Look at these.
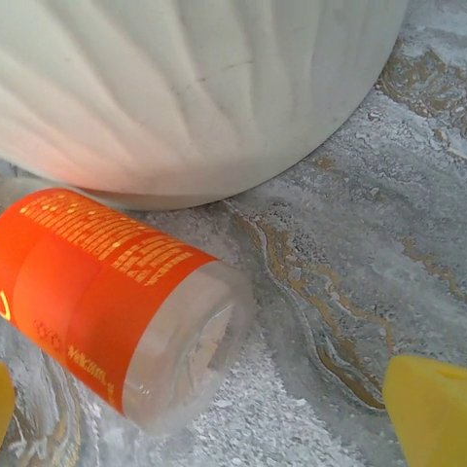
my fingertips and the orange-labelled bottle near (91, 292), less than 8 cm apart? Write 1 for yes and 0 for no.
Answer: 1
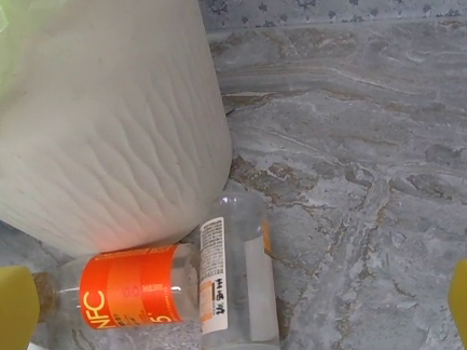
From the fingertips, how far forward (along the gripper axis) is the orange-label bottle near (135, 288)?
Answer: 16.1 cm
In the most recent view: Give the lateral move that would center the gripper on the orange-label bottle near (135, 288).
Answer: left by 7.7 cm
